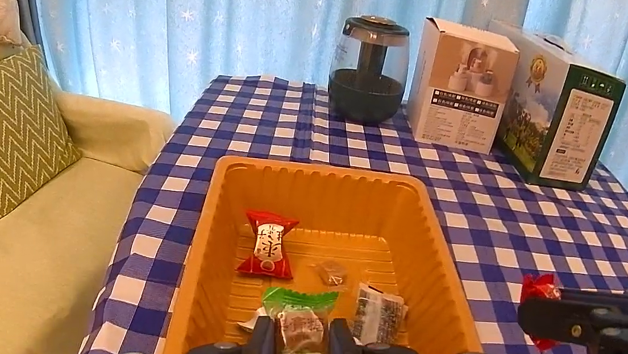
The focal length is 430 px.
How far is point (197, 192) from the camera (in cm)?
47.2
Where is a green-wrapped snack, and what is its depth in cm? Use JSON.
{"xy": [299, 325], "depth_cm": 14.6}
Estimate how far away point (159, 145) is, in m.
1.032
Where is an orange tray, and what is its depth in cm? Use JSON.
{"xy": [435, 227], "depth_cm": 38.0}
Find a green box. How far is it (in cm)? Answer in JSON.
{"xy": [562, 119], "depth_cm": 52.5}
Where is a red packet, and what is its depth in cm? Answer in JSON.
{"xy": [267, 249], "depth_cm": 38.2}
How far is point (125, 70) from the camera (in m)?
1.117
